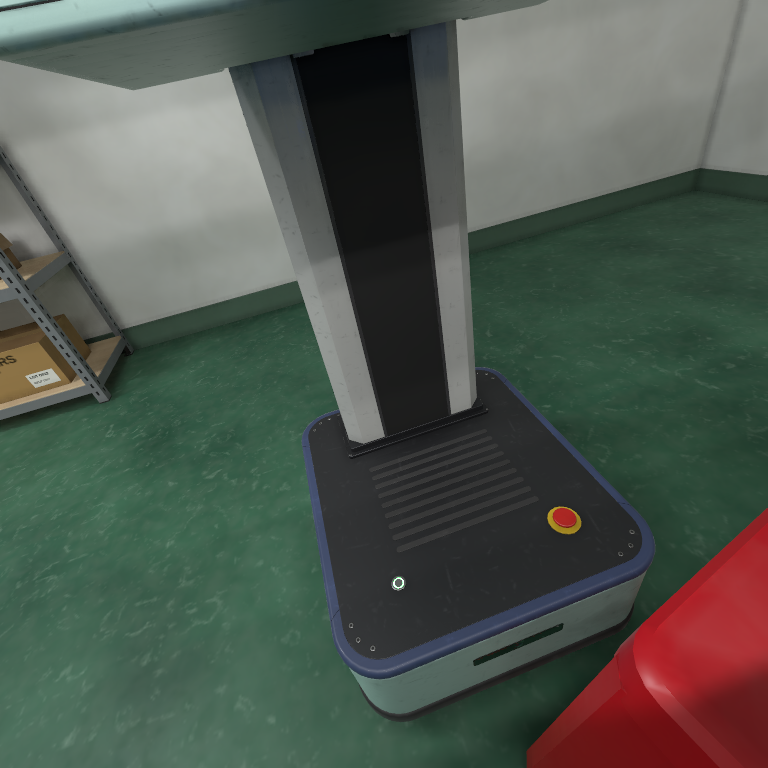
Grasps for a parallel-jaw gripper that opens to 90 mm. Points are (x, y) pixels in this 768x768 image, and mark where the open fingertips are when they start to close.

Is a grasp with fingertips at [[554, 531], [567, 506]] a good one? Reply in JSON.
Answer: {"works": true}

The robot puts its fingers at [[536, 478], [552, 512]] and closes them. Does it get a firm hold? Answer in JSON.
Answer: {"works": false, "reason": "finger_hits_object"}

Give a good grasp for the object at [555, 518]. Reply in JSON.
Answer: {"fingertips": [[544, 515], [584, 525]]}

